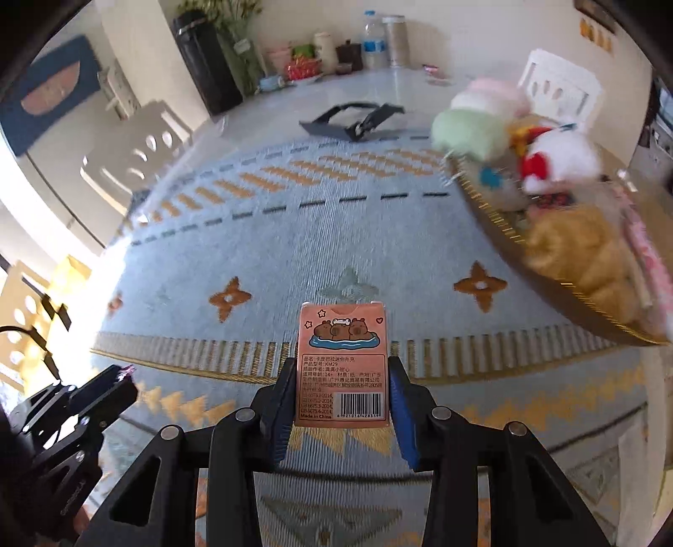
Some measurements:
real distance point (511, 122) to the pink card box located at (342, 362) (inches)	7.2
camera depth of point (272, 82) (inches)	21.1
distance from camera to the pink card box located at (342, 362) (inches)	4.2
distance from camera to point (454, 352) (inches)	5.9
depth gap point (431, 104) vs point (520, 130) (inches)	9.1
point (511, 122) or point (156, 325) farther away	point (156, 325)
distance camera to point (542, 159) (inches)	3.9
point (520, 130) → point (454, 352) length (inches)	6.2
